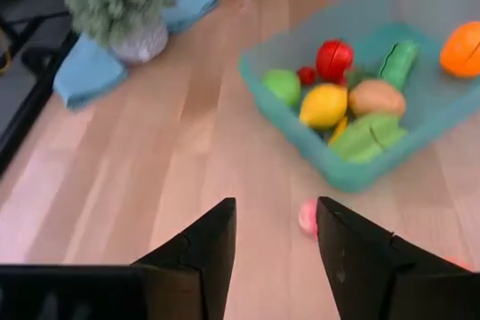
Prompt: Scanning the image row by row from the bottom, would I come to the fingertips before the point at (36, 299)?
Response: no

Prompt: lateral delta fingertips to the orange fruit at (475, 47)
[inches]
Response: right 8.7

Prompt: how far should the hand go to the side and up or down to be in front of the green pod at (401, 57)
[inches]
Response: right 6.5, up 2.3

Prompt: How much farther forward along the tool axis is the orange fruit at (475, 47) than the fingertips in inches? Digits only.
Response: 8.4

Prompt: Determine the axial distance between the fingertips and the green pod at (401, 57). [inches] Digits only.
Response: 9.9

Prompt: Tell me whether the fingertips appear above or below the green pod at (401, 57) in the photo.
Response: below

